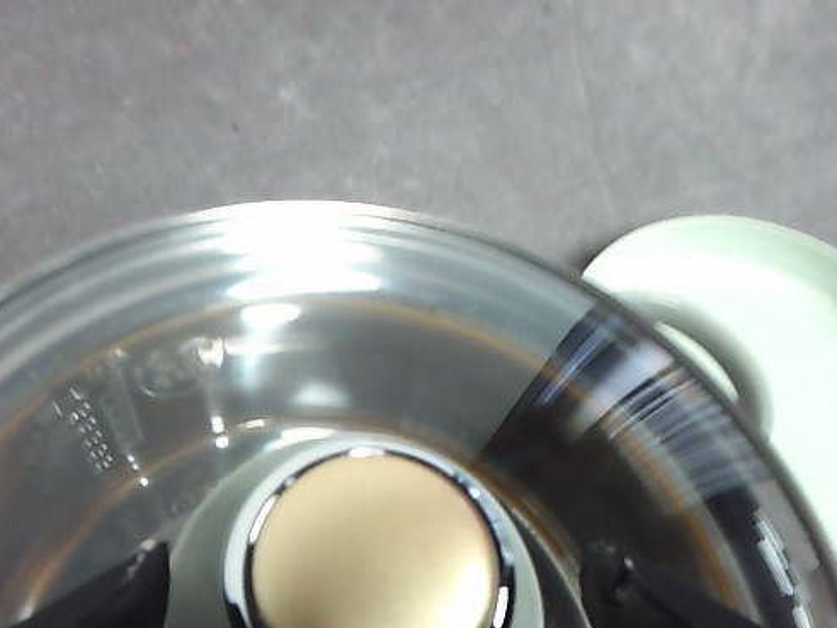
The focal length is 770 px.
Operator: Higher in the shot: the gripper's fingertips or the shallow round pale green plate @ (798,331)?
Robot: the shallow round pale green plate @ (798,331)
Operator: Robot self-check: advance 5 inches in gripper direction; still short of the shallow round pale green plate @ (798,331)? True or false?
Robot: true
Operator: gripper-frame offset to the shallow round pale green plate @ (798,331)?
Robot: 8.6 inches right; 1.2 inches down; 10.9 inches forward
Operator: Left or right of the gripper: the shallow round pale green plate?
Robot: right
